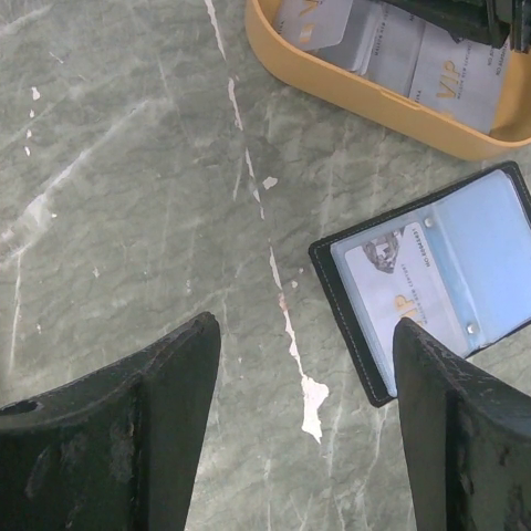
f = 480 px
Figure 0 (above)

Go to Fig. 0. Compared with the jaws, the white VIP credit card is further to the right in the image.
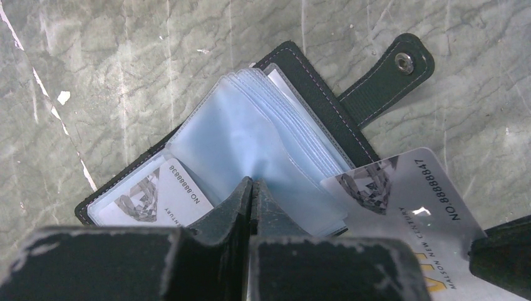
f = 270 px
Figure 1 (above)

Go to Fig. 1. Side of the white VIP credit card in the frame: left.
